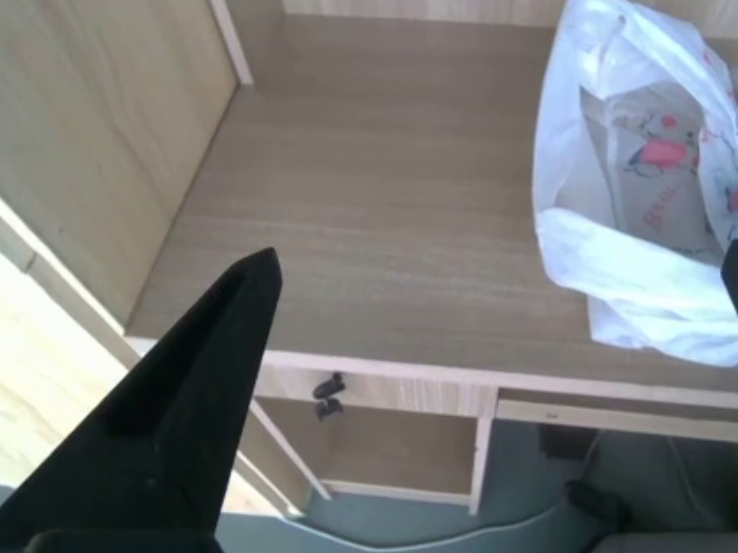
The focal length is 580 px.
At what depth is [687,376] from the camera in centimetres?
43.9

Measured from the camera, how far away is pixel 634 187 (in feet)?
1.809

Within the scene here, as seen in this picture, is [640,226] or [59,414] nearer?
[640,226]

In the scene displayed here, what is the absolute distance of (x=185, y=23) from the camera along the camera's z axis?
57.7 centimetres

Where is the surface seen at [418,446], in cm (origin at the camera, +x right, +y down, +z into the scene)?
(9.0, 30.6, 103.9)

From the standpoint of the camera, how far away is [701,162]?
1.733 ft

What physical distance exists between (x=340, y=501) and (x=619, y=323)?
2.727 ft

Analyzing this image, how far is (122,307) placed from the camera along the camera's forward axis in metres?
0.518

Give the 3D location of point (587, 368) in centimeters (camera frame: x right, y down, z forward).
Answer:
(17.6, 7.5, 45.3)

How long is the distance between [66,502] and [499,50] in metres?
0.718

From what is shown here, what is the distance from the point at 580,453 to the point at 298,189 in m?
0.824

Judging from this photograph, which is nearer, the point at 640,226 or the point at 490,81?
the point at 640,226

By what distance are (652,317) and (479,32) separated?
46.6 cm

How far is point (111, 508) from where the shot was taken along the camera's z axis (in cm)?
7.9

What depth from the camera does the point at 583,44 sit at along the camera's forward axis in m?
0.534

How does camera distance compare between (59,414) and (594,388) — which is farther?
(59,414)

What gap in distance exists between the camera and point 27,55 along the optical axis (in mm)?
403

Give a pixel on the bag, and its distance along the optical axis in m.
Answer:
(649, 173), 0.558 m
